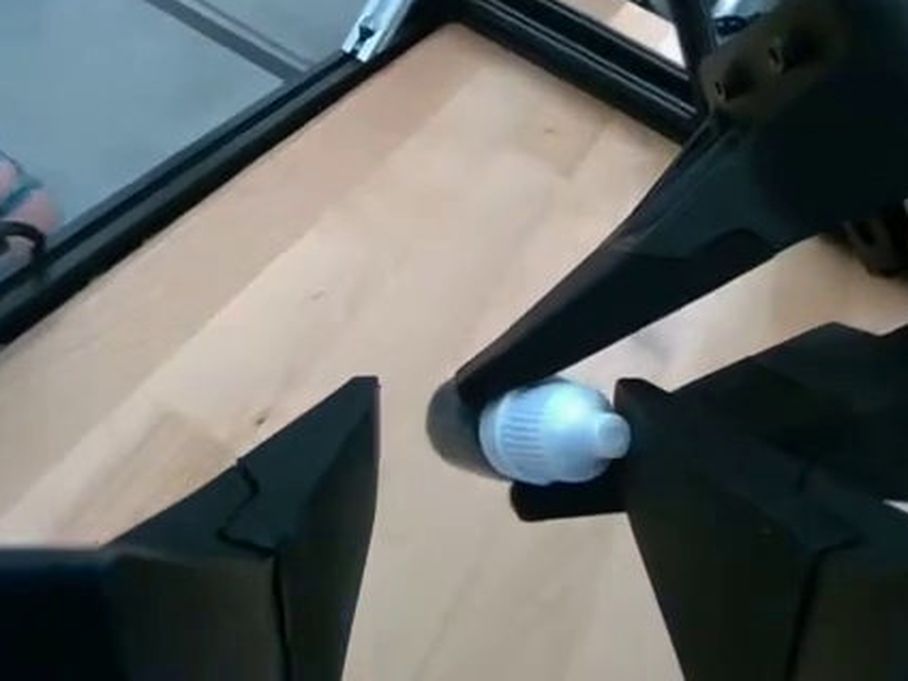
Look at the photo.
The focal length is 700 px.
Operator: What would it take, sideways and vertically, for the arm to point at the white cap?
Robot: Correction is 0.7 centimeters right and 0.1 centimeters down.
